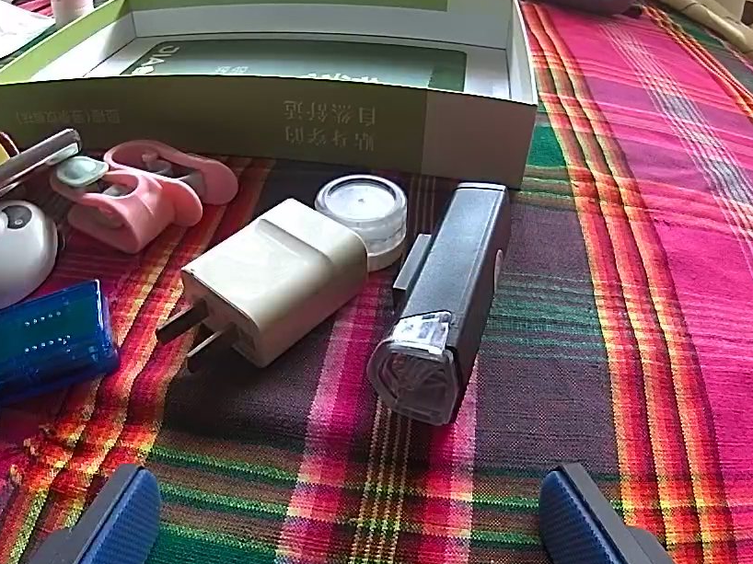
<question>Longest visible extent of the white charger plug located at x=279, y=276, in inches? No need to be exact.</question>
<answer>close to 2 in</answer>
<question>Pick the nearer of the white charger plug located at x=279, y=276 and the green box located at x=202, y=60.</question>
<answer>It looks like the white charger plug is nearer.</answer>
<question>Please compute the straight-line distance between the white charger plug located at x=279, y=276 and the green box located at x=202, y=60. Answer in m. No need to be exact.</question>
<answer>Close to 0.21 m.</answer>
